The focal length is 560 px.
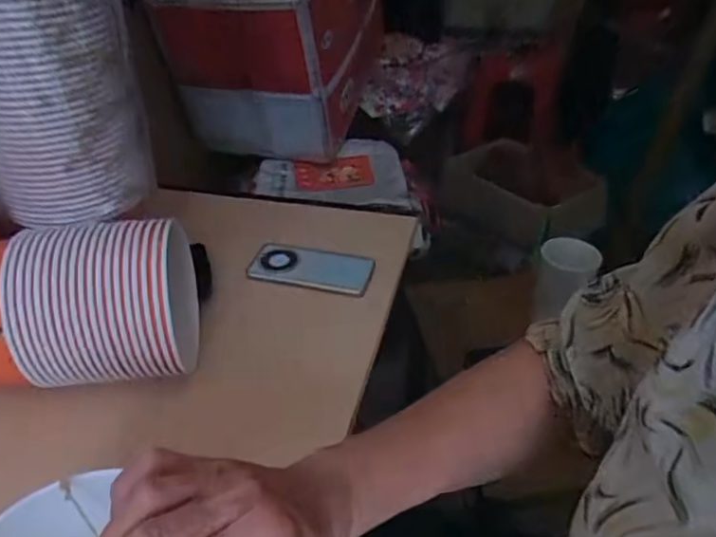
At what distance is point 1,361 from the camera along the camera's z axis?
0.509 meters

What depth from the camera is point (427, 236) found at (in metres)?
1.243

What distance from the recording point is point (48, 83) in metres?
0.523

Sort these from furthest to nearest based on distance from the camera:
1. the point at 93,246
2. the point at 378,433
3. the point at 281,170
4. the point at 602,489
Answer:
the point at 281,170
the point at 93,246
the point at 378,433
the point at 602,489

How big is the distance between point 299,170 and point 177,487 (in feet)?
3.661

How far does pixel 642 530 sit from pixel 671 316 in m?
0.127

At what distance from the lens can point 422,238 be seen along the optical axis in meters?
1.214

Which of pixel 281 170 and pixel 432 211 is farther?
pixel 432 211

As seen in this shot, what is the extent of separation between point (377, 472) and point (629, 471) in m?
0.139

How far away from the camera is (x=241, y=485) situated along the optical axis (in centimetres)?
26.7

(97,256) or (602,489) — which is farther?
(97,256)

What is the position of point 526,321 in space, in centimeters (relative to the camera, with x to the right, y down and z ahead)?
(27.7, 8.7, 95.4)

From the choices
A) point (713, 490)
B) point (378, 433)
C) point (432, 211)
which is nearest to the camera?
point (713, 490)

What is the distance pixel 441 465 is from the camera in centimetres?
36.9

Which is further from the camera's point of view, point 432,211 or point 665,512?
point 432,211

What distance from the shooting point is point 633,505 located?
26.7cm

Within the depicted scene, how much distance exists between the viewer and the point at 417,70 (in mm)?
1575

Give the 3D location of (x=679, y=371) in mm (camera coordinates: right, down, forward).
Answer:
(149, 48, 275)

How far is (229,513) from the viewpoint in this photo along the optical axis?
25.3 centimetres

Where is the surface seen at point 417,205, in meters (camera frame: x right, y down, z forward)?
(0.132, -0.142, 1.276)

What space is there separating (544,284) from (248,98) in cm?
69.8

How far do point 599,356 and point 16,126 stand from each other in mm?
566

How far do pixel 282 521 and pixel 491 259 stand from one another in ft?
5.119
